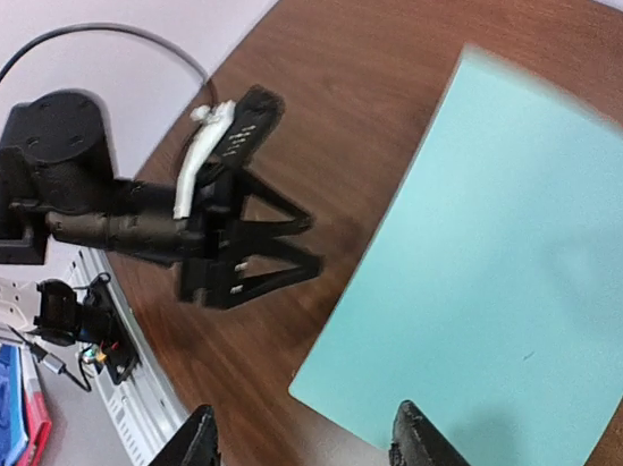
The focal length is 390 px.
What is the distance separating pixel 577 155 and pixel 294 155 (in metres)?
0.313

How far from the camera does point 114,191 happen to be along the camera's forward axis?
0.241m

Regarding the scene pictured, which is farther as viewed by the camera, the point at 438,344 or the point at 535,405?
the point at 438,344

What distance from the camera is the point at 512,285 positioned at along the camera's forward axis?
0.295 meters

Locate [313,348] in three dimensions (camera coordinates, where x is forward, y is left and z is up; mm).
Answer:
(365, -3, -112)

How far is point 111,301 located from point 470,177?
1.772 feet

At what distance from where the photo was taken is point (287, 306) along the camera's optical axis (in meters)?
0.395

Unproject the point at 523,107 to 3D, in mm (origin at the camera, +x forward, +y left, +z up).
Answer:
(334, -213, 124)

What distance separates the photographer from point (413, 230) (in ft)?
1.165

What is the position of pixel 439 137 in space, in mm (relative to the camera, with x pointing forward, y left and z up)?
(373, -131, 96)

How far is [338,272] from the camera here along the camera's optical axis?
0.380 meters

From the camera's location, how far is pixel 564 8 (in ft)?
1.103

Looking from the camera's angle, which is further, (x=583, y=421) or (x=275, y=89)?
(x=275, y=89)

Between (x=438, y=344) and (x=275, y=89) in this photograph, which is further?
(x=275, y=89)

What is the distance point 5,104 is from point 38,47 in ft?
0.340

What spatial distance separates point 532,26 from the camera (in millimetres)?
352

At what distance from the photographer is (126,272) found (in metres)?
0.557

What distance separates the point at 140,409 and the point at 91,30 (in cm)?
57.6

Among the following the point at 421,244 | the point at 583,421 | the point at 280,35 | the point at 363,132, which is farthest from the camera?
the point at 280,35

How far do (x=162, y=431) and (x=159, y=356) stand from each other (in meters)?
0.103

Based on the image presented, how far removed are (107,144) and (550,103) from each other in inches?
15.25

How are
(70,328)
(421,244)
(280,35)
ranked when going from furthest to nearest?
1. (280,35)
2. (70,328)
3. (421,244)

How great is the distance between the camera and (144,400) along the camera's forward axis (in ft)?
1.544
